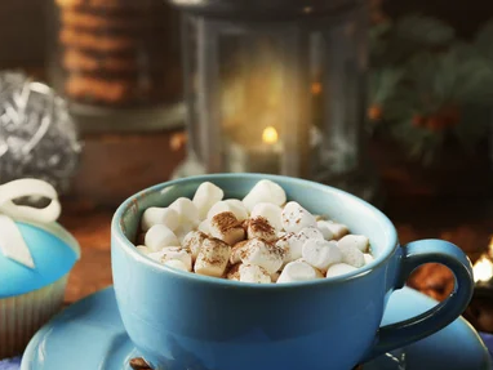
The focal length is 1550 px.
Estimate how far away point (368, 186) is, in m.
0.719
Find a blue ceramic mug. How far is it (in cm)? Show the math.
Position in the image: (271, 319)
Endpoints: (121, 311), (470, 295)
Span in the image = √((470 − 121)² + (311 − 295)²) = 349 px
Physical span ≈ 11.3 cm
Distance = focal length × physical span ÷ span in the image = 1550 × 11.3 ÷ 349 = 50.2 cm
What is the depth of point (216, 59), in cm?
68.4
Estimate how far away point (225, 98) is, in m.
0.706
